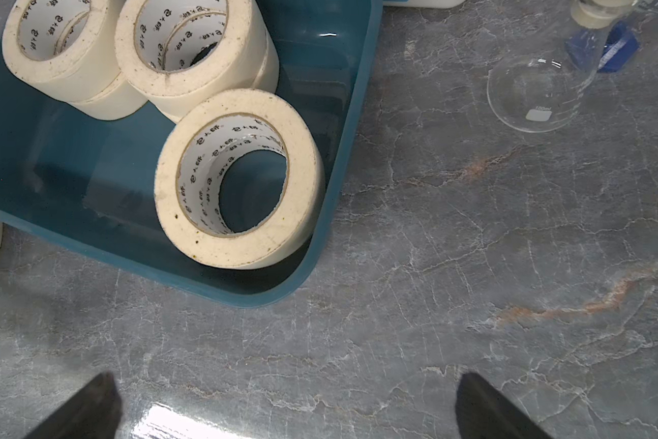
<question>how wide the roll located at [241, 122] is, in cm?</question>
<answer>11.9 cm.</answer>
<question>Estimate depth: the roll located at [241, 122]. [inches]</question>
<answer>9.7 in.</answer>
